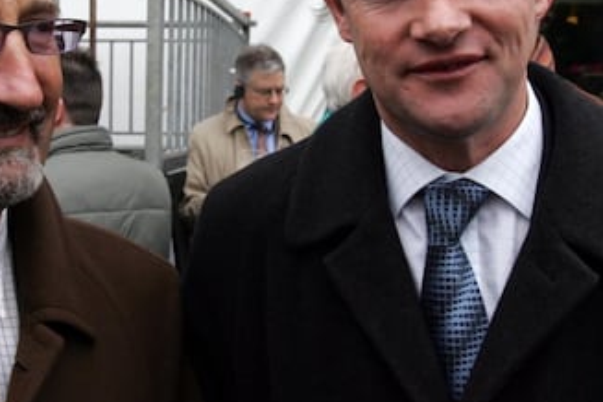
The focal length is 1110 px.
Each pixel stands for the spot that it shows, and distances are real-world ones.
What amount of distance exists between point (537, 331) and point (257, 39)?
298 inches

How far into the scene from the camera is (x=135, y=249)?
1952 millimetres

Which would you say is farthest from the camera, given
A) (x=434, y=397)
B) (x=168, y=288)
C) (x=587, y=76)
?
(x=587, y=76)

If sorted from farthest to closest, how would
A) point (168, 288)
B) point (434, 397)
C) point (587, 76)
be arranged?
1. point (587, 76)
2. point (168, 288)
3. point (434, 397)

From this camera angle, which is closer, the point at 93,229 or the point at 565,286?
the point at 565,286

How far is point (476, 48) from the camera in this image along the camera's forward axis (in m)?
1.66

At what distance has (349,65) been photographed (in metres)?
5.38

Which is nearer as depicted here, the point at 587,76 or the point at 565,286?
the point at 565,286

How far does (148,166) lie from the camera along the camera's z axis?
3.97 metres

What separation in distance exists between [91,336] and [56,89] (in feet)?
1.27

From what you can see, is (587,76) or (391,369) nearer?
(391,369)

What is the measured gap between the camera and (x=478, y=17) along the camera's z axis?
1651 millimetres

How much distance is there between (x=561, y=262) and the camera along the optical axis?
164 centimetres

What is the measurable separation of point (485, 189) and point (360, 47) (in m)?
0.29

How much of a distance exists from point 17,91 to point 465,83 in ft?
2.18

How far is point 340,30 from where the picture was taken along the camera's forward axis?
186 centimetres

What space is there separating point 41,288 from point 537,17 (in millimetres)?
891

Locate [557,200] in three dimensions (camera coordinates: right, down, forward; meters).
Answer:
(0.38, 0.00, 1.69)

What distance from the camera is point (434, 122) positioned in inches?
65.8

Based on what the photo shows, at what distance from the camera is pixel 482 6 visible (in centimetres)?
166

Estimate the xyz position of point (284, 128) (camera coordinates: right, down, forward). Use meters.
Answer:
(-0.09, -0.41, 6.27)

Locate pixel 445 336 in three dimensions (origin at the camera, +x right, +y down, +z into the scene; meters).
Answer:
(0.21, 0.20, 1.68)

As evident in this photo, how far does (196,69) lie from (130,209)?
5.93ft
